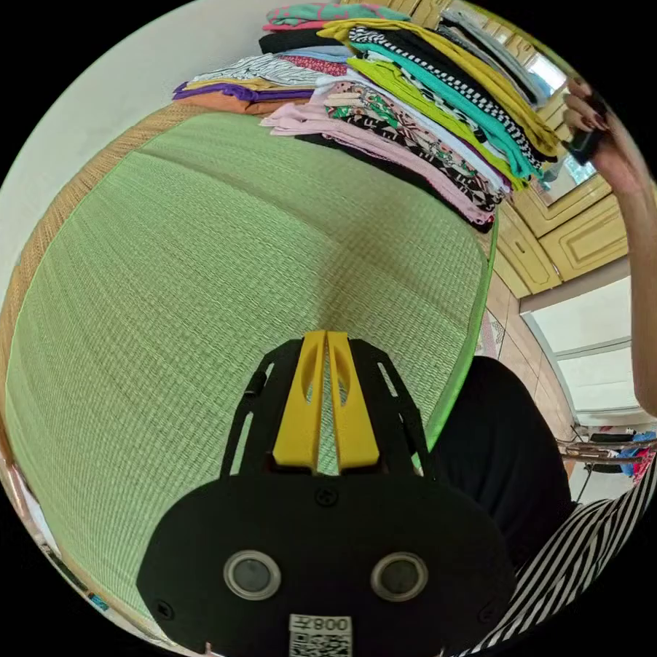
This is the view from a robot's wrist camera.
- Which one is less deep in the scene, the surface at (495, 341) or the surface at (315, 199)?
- The closer one is the surface at (315, 199).
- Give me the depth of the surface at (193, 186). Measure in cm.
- Close to 26.2 cm.
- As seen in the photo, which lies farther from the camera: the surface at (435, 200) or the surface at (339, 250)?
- The more distant is the surface at (435, 200).
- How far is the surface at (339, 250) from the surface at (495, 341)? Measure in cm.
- My estimate is 138.9 cm.
